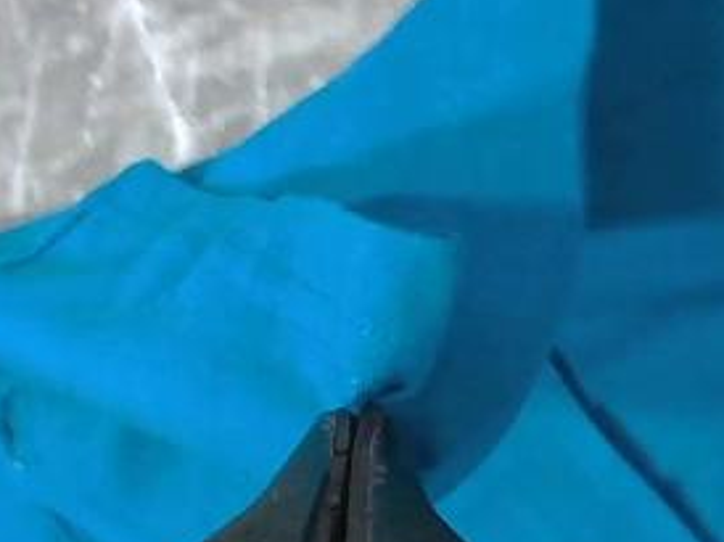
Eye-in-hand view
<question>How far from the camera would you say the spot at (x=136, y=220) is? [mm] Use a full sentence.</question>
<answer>The camera is separated from the spot at (x=136, y=220) by 297 mm.</answer>
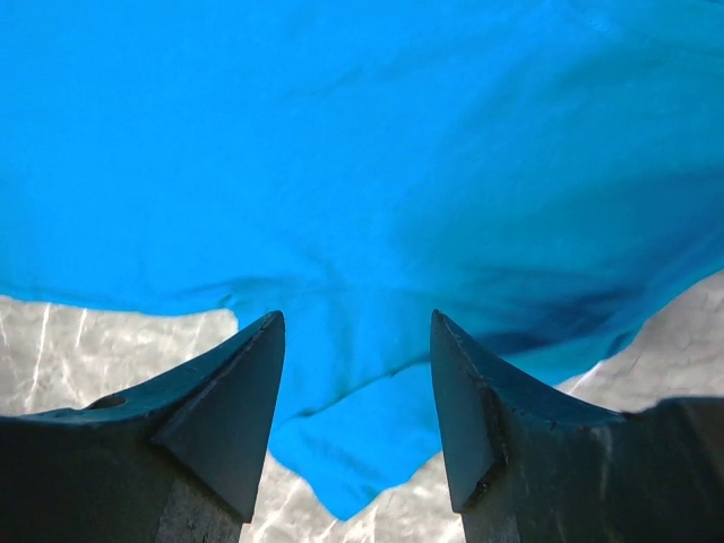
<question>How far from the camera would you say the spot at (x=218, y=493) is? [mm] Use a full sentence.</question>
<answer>The camera is separated from the spot at (x=218, y=493) by 88 mm.</answer>
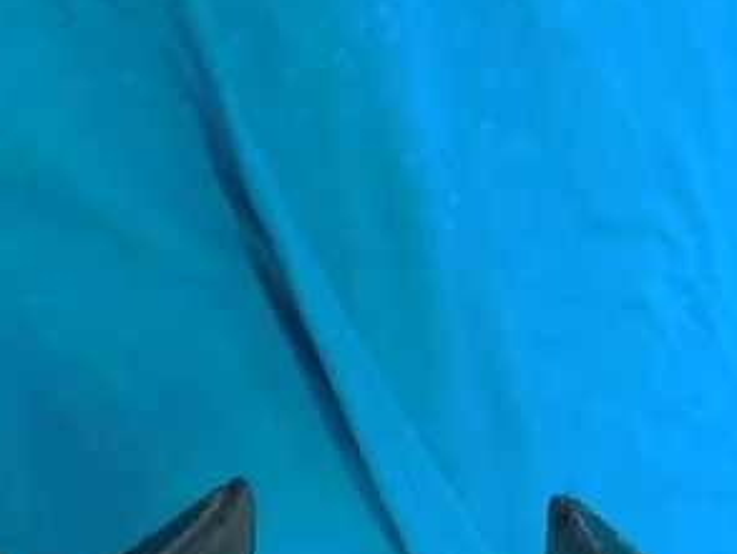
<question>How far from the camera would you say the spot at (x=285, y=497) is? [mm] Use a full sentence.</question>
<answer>The camera is separated from the spot at (x=285, y=497) by 266 mm.</answer>
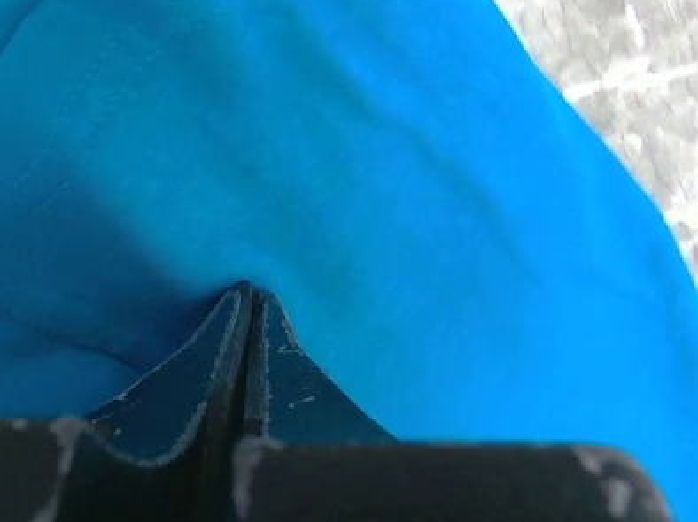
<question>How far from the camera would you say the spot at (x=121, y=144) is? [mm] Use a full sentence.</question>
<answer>The camera is separated from the spot at (x=121, y=144) by 123 mm.</answer>
